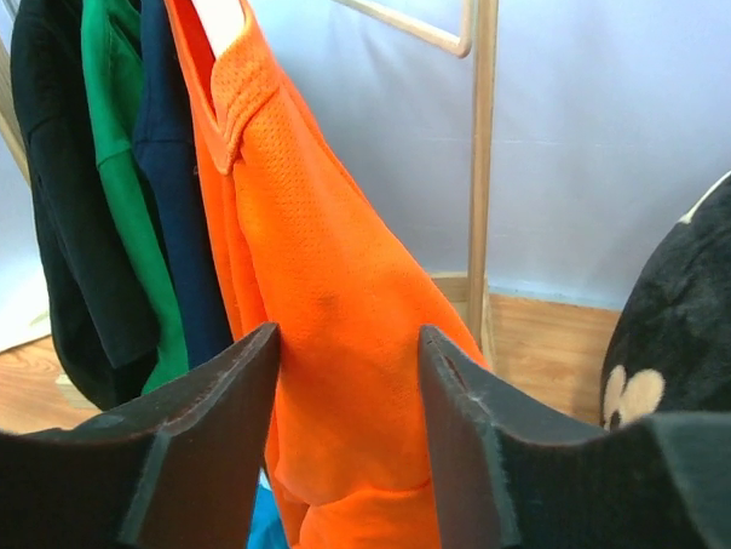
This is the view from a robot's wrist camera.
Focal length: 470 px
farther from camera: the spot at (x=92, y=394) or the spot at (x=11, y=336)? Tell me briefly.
I think the spot at (x=11, y=336).
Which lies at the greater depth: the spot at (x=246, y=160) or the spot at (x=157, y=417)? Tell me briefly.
My answer is the spot at (x=246, y=160).
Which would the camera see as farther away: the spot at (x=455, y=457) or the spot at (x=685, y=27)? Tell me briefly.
I think the spot at (x=685, y=27).
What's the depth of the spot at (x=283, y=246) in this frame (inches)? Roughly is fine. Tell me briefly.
5 inches, roughly.
